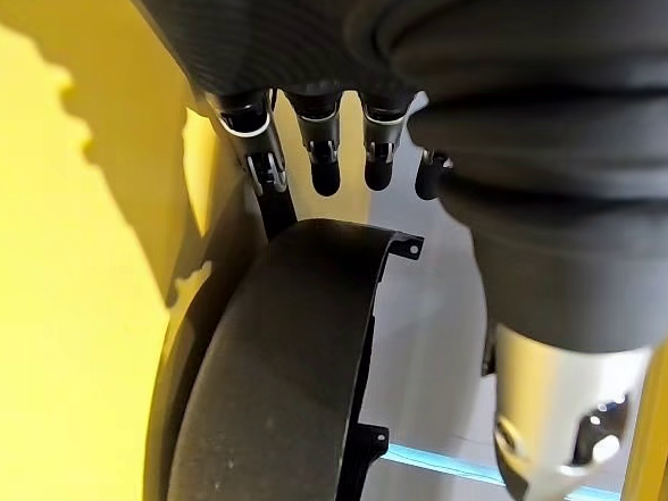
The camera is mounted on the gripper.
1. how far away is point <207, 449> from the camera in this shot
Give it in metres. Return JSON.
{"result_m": 0.116}
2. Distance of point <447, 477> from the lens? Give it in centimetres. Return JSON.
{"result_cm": 68.9}
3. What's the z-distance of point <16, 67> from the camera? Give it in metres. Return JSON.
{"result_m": 0.067}
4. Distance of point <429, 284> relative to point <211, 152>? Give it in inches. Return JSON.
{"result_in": 23.2}
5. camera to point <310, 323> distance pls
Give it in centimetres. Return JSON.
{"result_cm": 12.3}
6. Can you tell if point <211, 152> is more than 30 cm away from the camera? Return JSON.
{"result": false}
